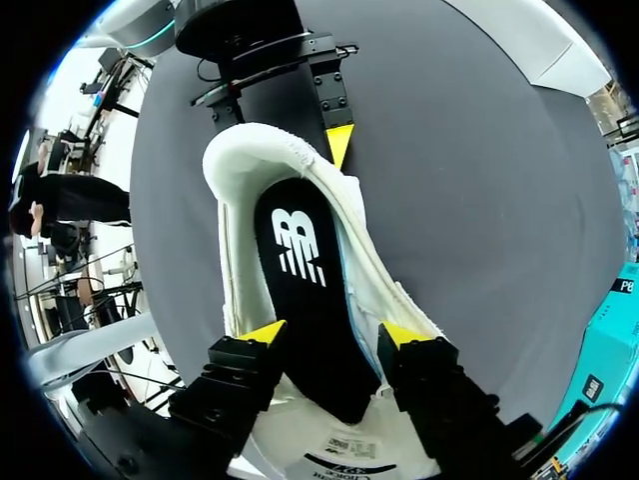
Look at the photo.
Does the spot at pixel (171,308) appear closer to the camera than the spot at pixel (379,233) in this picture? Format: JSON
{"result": false}

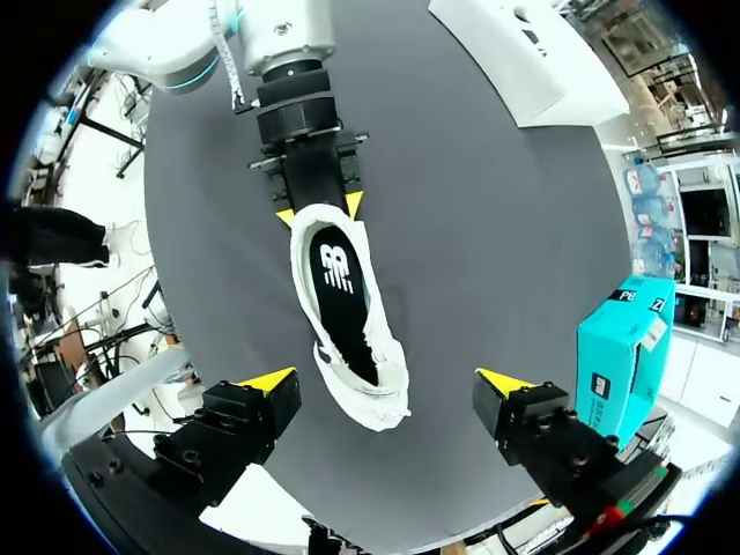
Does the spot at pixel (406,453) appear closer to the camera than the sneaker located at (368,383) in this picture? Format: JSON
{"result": false}

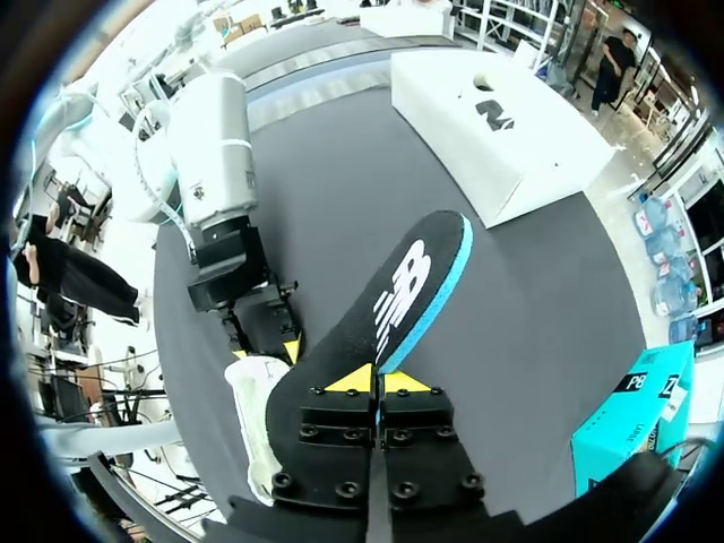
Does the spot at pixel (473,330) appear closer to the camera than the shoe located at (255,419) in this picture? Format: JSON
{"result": false}

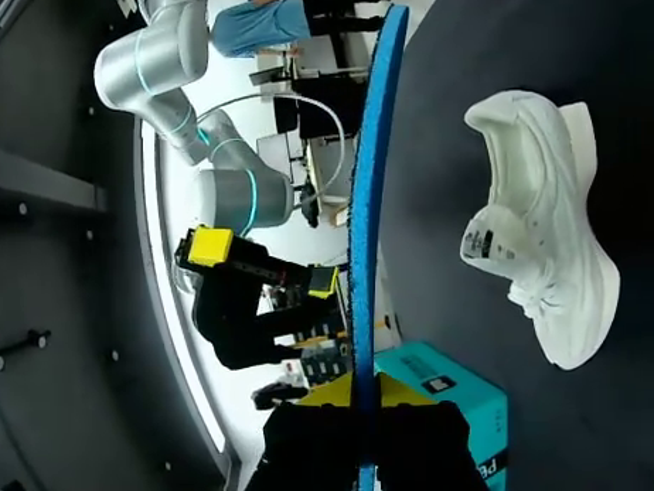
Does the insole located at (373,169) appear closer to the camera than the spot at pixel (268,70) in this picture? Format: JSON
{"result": true}

